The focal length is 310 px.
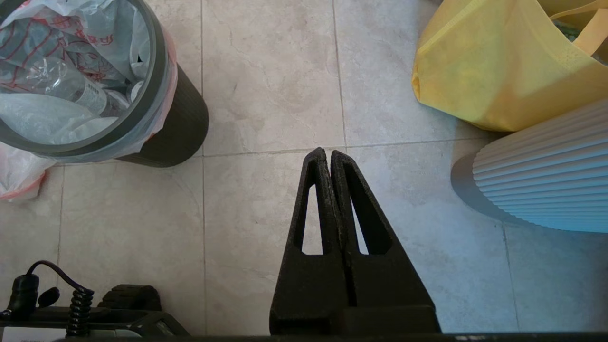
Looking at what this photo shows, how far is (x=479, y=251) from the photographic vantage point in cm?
61.0

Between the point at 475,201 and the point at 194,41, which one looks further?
the point at 194,41

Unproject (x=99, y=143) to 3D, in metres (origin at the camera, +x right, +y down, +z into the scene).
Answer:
(-0.273, -0.038, 0.394)

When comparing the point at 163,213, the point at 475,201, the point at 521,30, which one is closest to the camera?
the point at 521,30

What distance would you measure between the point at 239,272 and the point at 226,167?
8.70 inches

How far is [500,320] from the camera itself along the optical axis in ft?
1.932

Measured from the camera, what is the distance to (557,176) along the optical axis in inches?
14.28

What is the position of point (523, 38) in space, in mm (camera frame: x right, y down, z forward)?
(278, -171, 380)

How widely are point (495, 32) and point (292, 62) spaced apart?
391 millimetres

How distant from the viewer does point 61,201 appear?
0.645 meters

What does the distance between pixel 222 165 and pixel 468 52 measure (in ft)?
1.692

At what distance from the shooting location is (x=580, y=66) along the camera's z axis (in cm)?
32.6

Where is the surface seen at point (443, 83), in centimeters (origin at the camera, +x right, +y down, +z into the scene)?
(26.2, -17.0, 57.3)

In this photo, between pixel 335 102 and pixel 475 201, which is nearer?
pixel 475 201

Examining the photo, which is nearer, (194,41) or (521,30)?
(521,30)

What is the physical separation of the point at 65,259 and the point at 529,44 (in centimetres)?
89.8

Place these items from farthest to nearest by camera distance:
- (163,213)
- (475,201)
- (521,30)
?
1. (163,213)
2. (475,201)
3. (521,30)

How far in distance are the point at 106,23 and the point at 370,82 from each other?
0.493 metres

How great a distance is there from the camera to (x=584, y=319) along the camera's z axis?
0.588 m

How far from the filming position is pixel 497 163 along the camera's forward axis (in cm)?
46.9

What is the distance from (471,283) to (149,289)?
0.633 metres

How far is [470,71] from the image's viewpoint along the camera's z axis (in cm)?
52.1

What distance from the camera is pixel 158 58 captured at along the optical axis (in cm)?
40.8
